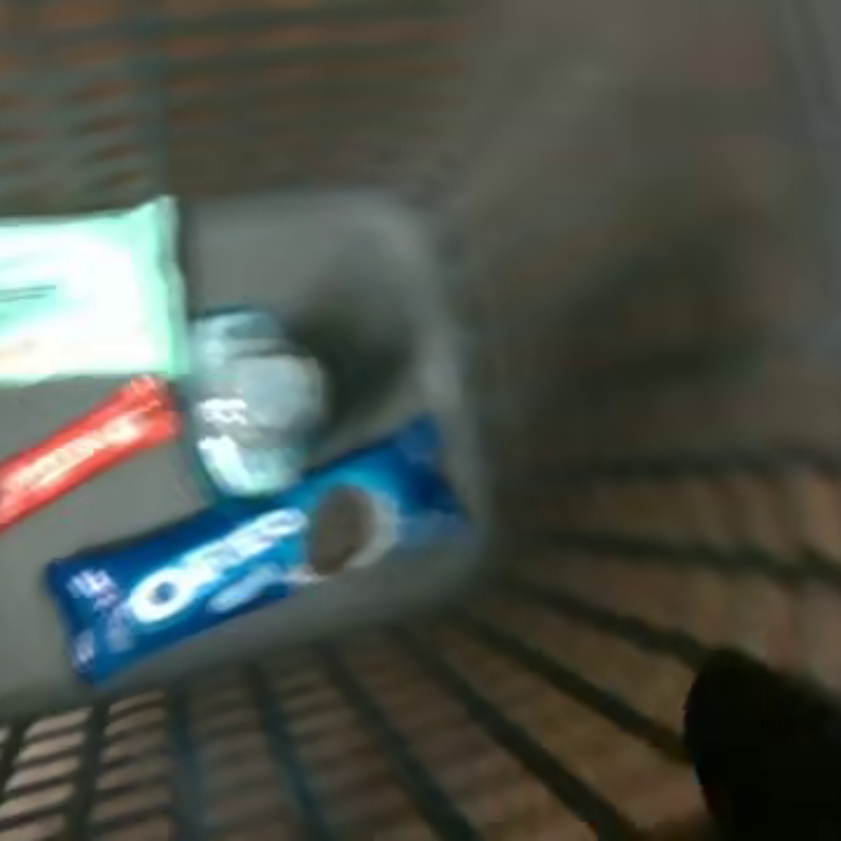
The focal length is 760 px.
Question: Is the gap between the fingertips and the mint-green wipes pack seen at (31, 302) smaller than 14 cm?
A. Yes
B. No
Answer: B

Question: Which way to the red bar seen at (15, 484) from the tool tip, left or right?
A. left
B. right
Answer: A

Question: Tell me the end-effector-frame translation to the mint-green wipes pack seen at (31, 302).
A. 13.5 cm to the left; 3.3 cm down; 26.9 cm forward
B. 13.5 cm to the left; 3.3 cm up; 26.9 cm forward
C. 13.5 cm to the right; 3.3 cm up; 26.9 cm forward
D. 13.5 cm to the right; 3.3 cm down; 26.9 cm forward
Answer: A

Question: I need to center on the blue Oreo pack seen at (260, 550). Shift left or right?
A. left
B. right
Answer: A

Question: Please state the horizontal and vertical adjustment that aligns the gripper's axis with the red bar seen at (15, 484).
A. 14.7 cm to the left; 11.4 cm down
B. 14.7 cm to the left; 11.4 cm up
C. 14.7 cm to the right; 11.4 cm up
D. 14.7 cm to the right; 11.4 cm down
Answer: A

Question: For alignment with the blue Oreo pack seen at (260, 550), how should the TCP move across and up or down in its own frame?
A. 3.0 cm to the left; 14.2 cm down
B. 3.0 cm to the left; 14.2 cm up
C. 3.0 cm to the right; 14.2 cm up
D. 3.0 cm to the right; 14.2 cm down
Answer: A

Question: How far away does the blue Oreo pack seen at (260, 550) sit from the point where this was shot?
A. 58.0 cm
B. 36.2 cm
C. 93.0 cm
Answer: B

